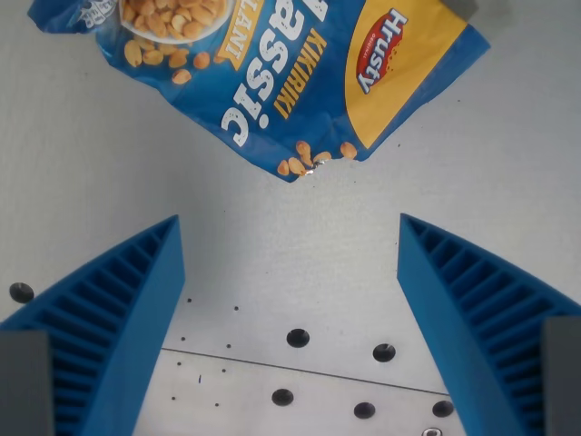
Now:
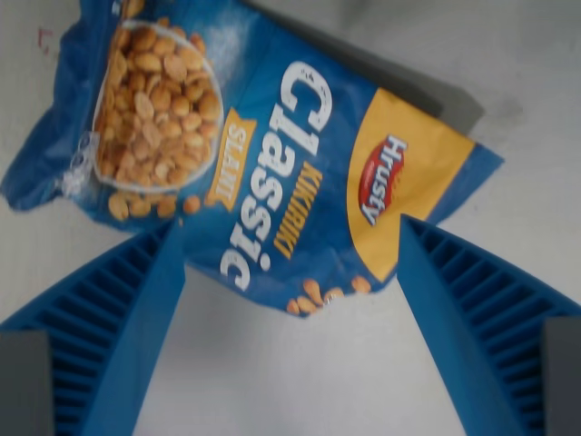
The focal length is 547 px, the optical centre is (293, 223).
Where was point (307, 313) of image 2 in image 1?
[295, 175]
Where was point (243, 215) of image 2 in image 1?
[249, 75]
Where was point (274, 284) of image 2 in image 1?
[269, 143]
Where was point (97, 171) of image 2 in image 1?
[121, 11]
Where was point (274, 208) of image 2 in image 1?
[278, 71]
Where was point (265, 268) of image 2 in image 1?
[263, 127]
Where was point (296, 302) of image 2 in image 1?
[287, 163]
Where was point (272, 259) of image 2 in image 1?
[271, 119]
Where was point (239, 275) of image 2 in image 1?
[238, 132]
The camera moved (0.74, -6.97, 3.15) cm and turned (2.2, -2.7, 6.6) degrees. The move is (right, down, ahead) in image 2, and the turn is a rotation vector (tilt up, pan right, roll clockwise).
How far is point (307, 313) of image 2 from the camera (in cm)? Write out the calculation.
Match in image 1: (295, 175)
Lens distortion: small
Without the rotation = (295, 175) rotated by (-2.2, 2.7, -6.6) degrees = (316, 195)
Shift in y = 195 - 313 = -118 px
Pixels from centre = 195 - 223 = -28 px
Depth = (focal length × move down - pixels from centre × move ahead) / shift = (547 × (-6.97) - (-28) × 3.15) / (-118) = (-3812.59 - (-88.2)) / (-118) = -3724.39 / (-118) = 31.6 cm
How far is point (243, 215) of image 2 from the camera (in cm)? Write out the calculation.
Match in image 1: (249, 75)
Lens distortion: small
Without the rotation = (249, 75) rotated by (-2.2, 2.7, -6.6) degrees = (260, 102)
Shift in y = 102 - 215 = -113 px
Pixels from centre = 102 - 223 = -121 px
Depth = (focal length × move down - pixels from centre × move ahead) / shift = (547 × (-6.97) - (-121) × 3.15) / (-113) = (-3812.59 - (-381.15)) / (-113) = -3431.44 / (-113) = 30.4 cm
